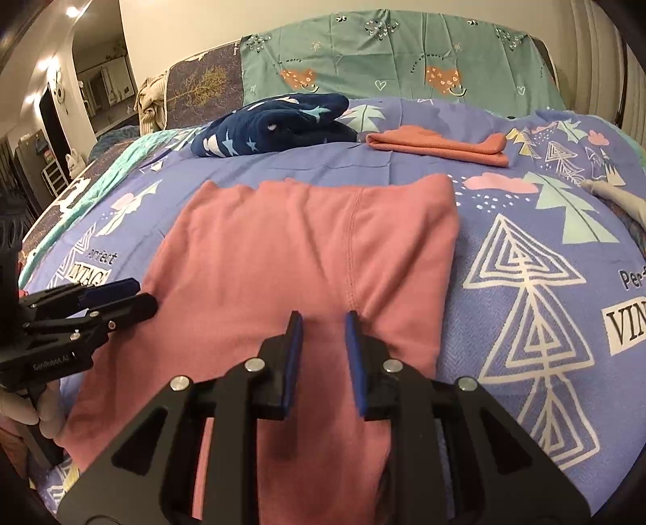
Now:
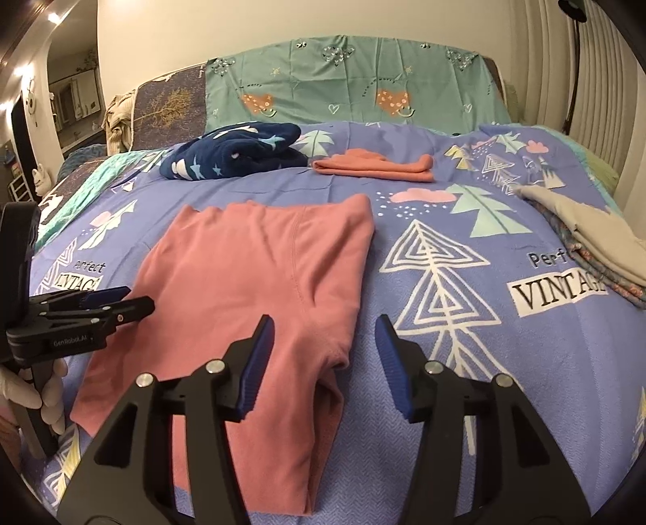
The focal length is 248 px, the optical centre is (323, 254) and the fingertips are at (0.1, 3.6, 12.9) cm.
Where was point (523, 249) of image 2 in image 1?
[615, 264]
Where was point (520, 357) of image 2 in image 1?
[604, 408]
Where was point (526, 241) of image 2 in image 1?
[617, 253]
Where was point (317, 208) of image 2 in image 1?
[379, 190]
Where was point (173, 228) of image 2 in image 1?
[189, 210]
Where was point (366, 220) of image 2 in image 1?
[447, 212]
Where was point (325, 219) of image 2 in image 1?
[392, 206]
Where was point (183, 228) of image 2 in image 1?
[202, 210]
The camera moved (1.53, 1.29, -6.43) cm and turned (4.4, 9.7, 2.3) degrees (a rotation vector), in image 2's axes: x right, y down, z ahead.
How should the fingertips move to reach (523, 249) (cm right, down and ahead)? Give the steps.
Match in image 1: (615, 264)
Lens distortion: large, but it has little effect on this depth
With the camera's turn undone = (615, 264) rotated by (-4.4, -9.7, -2.3) degrees = (532, 271)
Parallax in y = 271 - 249 = 22 px
Pixels from centre = 271 - 254 = 17 px
Depth = (focal length · move down - pixels from centre · move ahead) / parallax = (248 · 1.29 - 17 · (-6.43)) / 22 = (319.92 - (-109.31)) / 22 = 429.23 / 22 = 19.5 cm
Right of the camera ≈ 20.7 cm
Down from the camera ≈ -0.6 cm
From the fingertips = (right, down, depth) - fingertips = (20.7, -0.6, 19.5) - (0.1, 3.6, 12.9) = (20.6, -4.2, 6.6) cm
Would the fingertips close on that exact spot? no
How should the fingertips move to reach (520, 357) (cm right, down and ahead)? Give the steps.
Match in image 1: (604, 408)
Lens distortion: too large to triangulate
Depth by eye ≈ 12.8 cm
Right of the camera ≈ 14.6 cm
Down from the camera ≈ 7.6 cm
From the fingertips = (right, down, depth) - fingertips = (14.6, 7.6, 12.8) - (0.1, 3.6, 12.9) = (14.5, 4.0, -0.1) cm
Would the fingertips close on that exact spot? no
